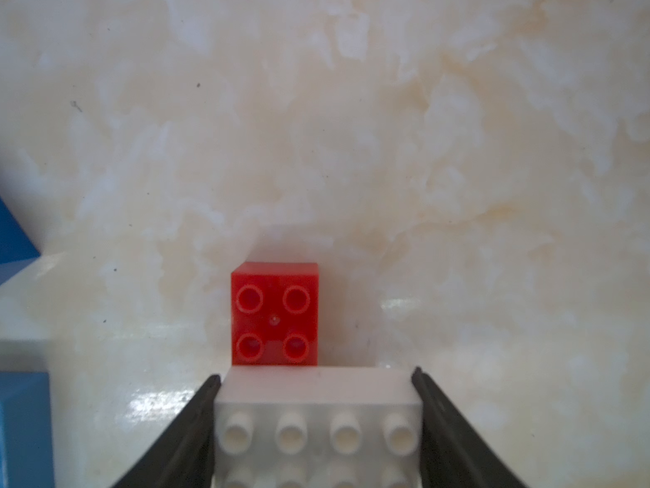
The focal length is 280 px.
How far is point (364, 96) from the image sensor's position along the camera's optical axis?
0.114 m

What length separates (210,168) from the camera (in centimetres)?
11.4

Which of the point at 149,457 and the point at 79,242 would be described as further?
the point at 79,242

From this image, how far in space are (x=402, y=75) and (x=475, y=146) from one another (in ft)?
0.134

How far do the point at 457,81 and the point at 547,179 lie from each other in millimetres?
54

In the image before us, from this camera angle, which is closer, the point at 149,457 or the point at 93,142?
the point at 149,457

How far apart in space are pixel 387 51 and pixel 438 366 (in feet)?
0.415

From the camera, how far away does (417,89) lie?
0.114m

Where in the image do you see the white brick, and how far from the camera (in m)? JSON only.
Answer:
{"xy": [317, 429], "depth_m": 0.075}

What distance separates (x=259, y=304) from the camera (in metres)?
0.090

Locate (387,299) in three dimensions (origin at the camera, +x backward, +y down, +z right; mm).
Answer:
(-122, 22, 27)

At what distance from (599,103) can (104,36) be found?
0.205m

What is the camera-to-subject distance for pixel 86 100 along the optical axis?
10.9 cm

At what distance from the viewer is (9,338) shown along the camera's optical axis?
117 millimetres

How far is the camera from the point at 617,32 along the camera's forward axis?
115mm

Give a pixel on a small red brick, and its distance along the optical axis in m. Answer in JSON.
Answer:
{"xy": [275, 314], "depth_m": 0.093}

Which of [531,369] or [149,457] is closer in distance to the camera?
[149,457]

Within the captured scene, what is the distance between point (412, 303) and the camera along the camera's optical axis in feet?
0.403

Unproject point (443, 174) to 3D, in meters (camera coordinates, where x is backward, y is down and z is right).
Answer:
(-0.118, -0.027, 0.050)
